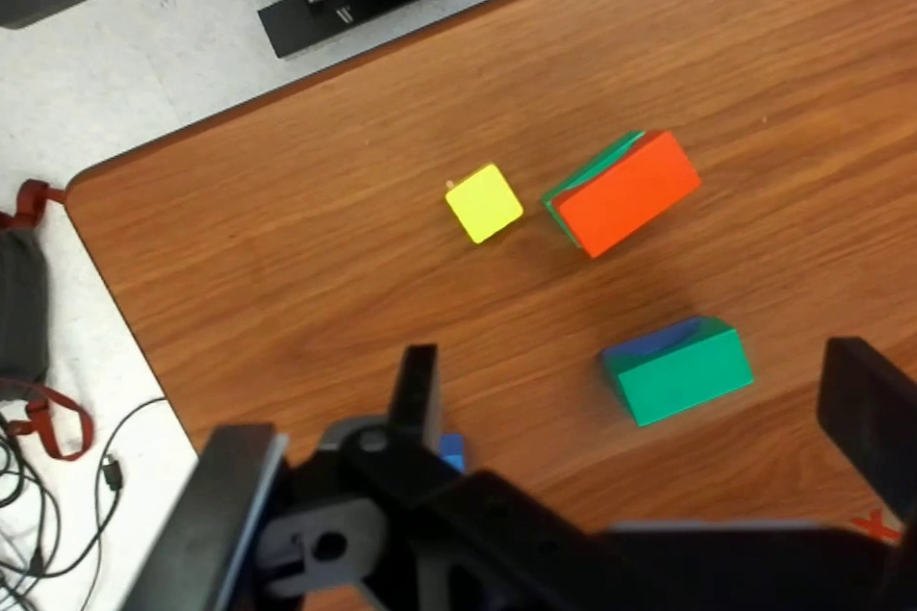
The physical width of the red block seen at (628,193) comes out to 3 cm.
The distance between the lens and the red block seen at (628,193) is 32 cm.
